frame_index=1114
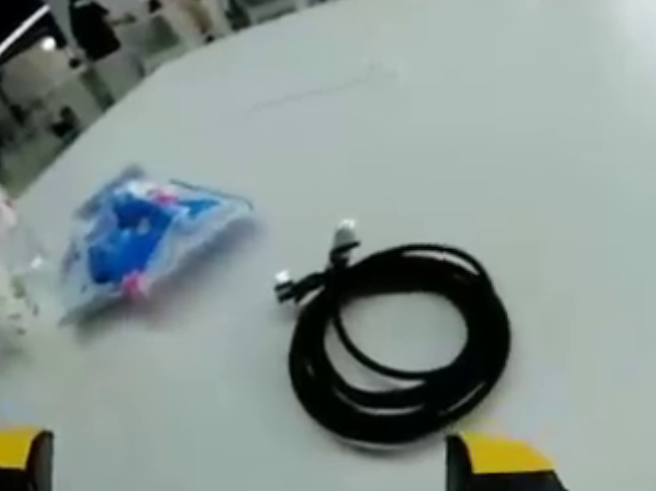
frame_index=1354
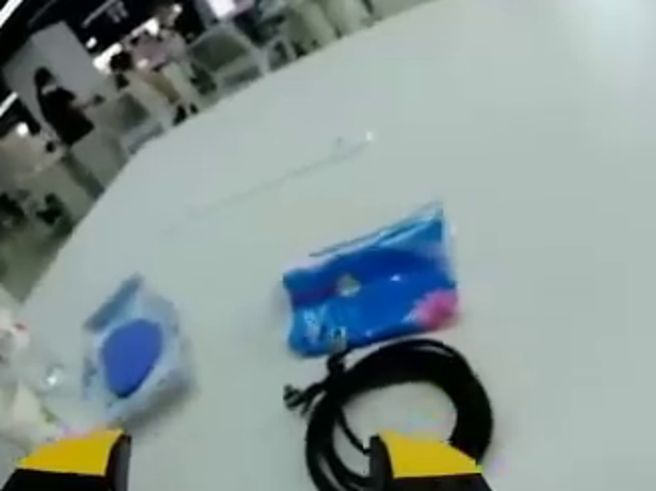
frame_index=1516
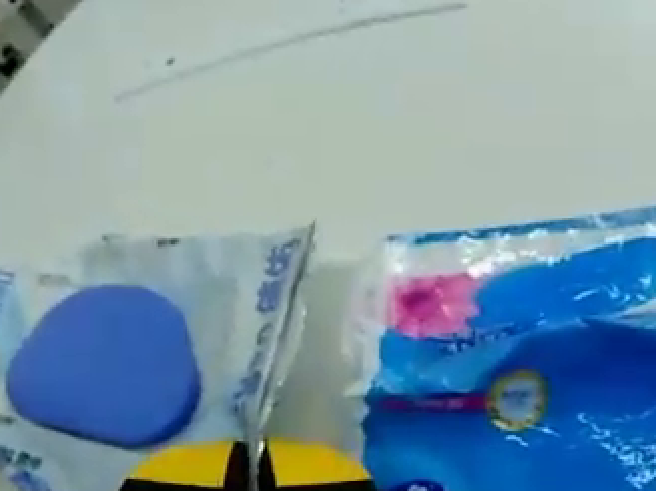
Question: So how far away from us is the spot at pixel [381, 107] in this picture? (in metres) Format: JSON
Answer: {"result_m": 0.202}

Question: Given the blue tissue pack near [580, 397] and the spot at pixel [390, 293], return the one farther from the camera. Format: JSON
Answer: {"result": "spot at pixel [390, 293]"}

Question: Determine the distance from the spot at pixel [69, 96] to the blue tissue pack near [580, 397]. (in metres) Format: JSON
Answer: {"result_m": 0.495}

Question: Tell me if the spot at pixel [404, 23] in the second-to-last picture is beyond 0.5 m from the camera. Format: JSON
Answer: {"result": true}

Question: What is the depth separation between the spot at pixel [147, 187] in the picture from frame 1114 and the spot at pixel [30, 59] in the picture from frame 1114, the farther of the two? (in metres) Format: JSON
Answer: {"result_m": 3.609}

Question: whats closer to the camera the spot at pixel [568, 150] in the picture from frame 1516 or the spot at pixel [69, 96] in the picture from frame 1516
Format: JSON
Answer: {"result": "spot at pixel [568, 150] in the picture from frame 1516"}

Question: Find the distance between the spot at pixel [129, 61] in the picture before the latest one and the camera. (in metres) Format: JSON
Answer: {"result_m": 2.590}

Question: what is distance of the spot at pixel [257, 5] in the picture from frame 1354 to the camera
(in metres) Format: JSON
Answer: {"result_m": 2.898}

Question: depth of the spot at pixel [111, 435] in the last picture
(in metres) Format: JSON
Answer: {"result_m": 0.133}

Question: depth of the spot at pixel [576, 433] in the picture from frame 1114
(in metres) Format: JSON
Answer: {"result_m": 0.142}

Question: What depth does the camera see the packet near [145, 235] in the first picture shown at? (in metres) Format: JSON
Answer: {"result_m": 0.317}

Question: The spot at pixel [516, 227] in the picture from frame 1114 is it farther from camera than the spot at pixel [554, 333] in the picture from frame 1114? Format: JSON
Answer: {"result": true}

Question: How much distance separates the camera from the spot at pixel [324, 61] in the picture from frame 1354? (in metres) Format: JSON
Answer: {"result_m": 0.894}

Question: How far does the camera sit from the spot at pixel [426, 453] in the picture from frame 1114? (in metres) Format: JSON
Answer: {"result_m": 0.161}

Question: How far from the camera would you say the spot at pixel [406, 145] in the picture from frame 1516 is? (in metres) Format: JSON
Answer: {"result_m": 0.184}

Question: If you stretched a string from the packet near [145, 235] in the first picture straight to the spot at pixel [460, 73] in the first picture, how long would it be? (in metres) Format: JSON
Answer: {"result_m": 0.346}

